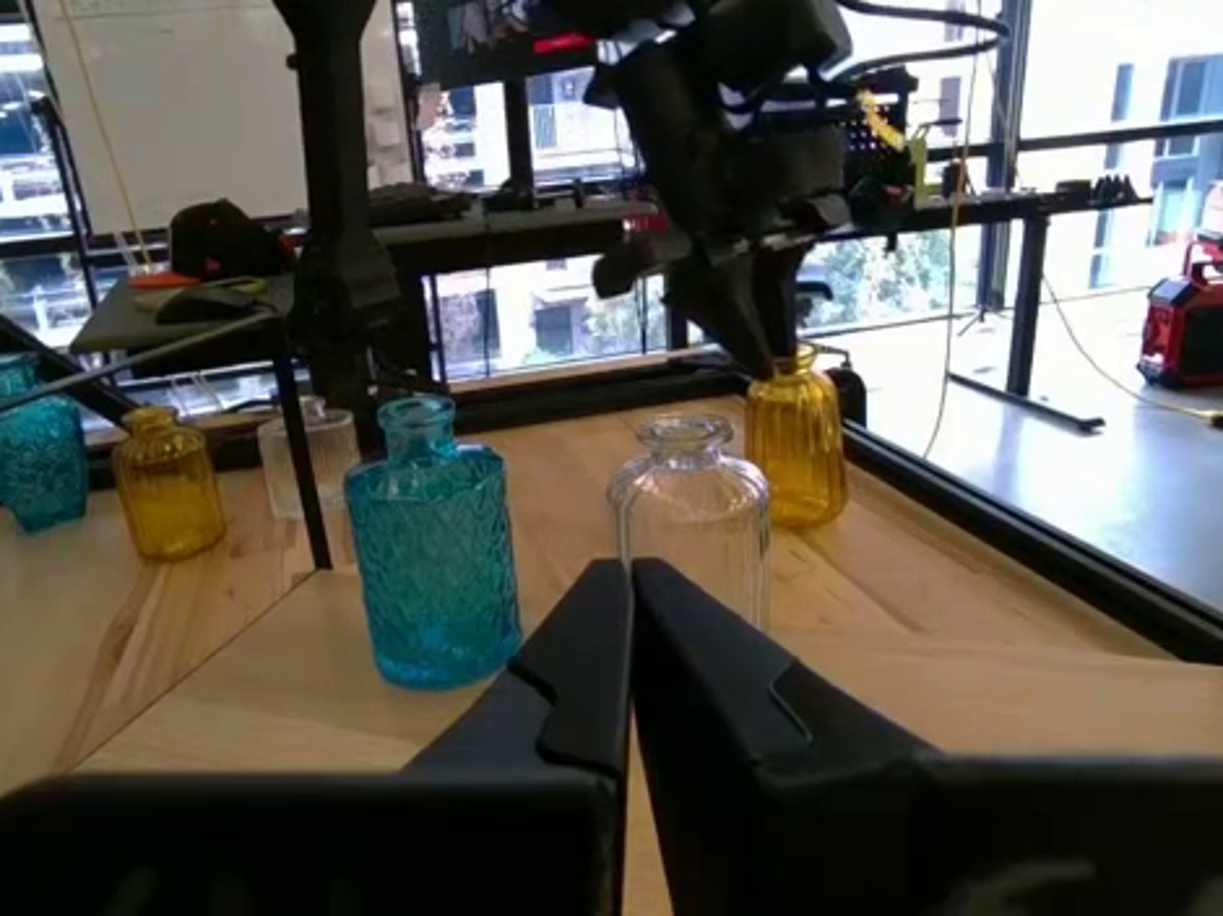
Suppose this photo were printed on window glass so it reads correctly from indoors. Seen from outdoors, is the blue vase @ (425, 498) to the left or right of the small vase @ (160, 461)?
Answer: left
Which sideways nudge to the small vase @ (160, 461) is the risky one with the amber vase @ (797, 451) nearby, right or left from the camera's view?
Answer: right
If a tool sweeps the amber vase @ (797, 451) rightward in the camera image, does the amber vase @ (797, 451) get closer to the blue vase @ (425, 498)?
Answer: no
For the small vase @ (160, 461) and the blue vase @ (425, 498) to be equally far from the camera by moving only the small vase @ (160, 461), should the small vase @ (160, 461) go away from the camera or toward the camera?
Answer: toward the camera
